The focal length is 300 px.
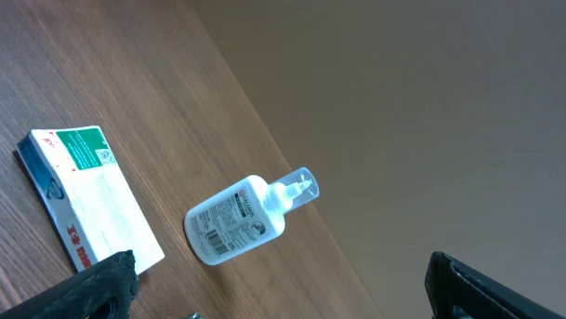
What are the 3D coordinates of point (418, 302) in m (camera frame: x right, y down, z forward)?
(0.296, 0.312, 0.650)

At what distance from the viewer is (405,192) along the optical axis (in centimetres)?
59.4

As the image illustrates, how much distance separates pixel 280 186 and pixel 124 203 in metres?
0.126

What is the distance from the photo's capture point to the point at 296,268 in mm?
465

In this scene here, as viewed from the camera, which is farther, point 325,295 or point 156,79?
point 325,295

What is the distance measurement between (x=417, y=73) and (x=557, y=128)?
0.798 feet

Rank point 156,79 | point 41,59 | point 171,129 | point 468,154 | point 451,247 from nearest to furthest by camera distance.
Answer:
point 41,59 < point 171,129 < point 156,79 < point 468,154 < point 451,247

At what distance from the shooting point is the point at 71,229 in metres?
0.202

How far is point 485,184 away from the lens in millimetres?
550

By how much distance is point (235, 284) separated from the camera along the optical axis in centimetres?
33.4

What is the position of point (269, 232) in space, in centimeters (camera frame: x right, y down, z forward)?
(-1.2, 6.6, 27.5)

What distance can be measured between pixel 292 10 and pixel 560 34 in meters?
0.433

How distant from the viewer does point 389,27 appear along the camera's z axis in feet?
1.721

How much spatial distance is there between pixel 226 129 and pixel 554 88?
1.754 feet

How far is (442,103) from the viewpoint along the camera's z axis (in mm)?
533

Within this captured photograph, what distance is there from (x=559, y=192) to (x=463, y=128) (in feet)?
0.647

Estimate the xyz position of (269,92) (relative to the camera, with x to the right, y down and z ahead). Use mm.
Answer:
(-28, -136, 617)

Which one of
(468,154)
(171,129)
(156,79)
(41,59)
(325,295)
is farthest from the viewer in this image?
(468,154)

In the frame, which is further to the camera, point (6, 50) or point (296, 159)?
point (296, 159)

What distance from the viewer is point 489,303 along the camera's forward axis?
0.067 metres

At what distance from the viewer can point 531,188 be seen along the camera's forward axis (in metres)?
0.530

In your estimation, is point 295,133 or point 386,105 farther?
point 295,133

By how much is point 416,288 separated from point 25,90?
0.719 m
